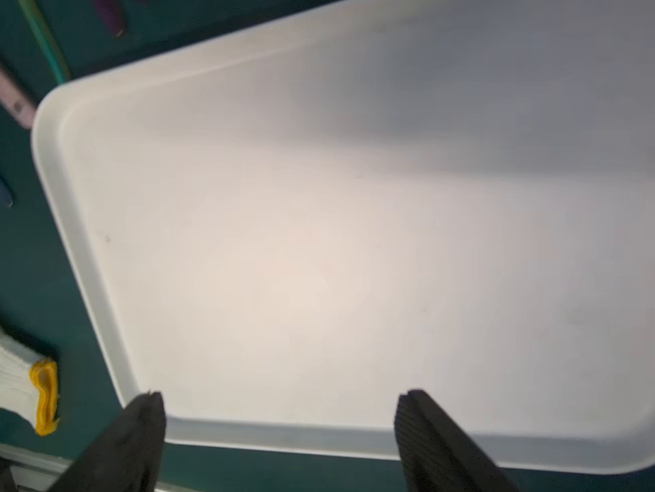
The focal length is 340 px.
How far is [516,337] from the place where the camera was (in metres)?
0.195

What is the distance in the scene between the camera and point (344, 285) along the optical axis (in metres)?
0.193

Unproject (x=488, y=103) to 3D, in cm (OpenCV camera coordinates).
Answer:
(6.8, -5.8, 15.9)

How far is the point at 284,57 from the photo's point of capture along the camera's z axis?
158 millimetres

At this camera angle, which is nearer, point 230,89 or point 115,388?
point 230,89

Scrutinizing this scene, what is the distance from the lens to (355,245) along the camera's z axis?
18.5cm

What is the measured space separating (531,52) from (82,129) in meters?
0.225

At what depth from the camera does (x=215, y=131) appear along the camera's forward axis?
0.169m

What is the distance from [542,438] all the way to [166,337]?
0.736 feet

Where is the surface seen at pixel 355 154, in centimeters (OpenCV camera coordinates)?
(1.3, -4.2, 16.9)

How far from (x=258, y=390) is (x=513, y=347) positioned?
14.7 centimetres

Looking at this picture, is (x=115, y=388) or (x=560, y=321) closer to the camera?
(x=560, y=321)

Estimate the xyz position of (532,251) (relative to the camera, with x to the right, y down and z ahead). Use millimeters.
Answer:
(94, 2, 179)

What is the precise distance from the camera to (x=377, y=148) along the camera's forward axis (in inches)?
6.60

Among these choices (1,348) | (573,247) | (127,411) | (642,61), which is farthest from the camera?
(1,348)

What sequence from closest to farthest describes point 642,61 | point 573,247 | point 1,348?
1. point 642,61
2. point 573,247
3. point 1,348

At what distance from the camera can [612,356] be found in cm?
19.4

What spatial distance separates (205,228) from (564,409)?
8.32 inches

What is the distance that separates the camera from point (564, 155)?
0.539 feet

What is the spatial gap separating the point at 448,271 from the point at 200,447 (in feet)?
0.688

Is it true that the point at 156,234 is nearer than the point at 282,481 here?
Yes

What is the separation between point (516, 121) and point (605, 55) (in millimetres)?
36

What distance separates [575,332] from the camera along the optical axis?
0.191 meters
